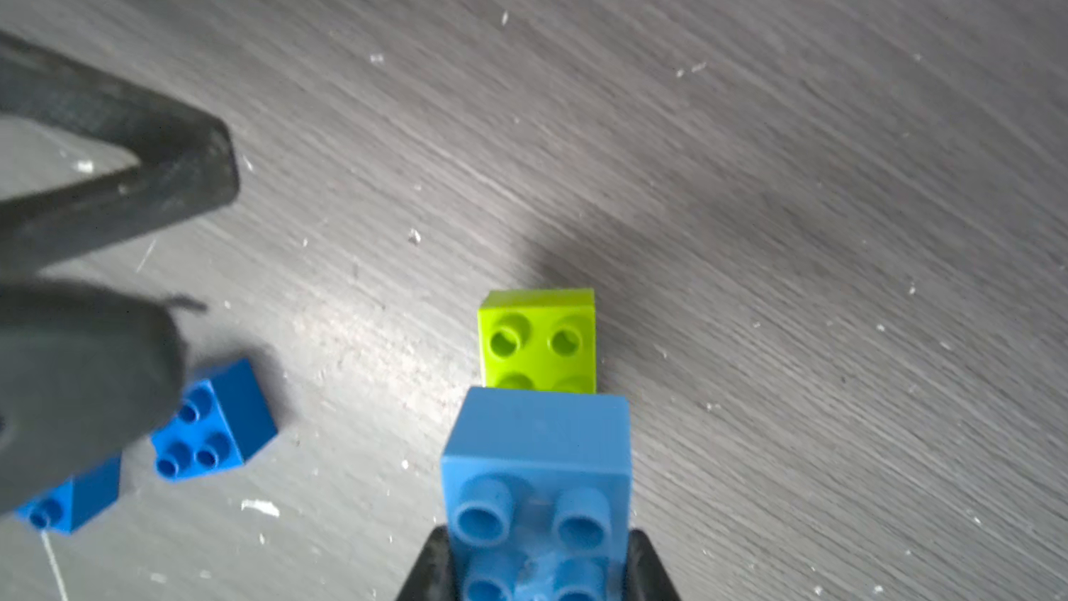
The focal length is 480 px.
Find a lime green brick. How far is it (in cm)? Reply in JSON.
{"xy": [539, 353], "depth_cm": 11.5}
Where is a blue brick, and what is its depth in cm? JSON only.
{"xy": [539, 450], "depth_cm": 7.6}
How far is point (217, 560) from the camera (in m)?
0.199
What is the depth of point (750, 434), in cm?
16.7
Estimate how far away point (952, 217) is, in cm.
14.7
